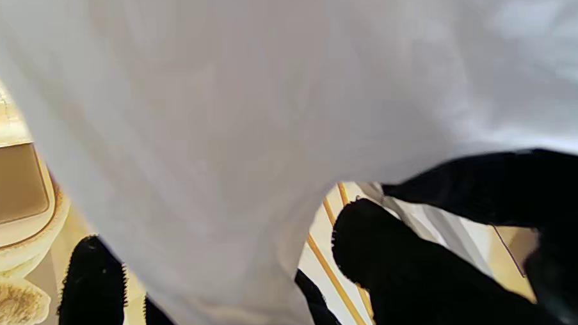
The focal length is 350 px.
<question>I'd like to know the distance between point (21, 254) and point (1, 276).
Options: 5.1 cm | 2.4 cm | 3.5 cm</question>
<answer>2.4 cm</answer>
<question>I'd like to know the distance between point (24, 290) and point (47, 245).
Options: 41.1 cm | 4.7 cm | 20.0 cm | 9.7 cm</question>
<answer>4.7 cm</answer>
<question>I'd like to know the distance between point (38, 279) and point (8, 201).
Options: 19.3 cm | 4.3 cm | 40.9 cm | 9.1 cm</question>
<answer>9.1 cm</answer>
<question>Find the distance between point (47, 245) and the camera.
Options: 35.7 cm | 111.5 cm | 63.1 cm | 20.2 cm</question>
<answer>35.7 cm</answer>
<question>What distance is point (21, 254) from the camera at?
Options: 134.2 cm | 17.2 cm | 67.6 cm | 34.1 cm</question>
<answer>34.1 cm</answer>
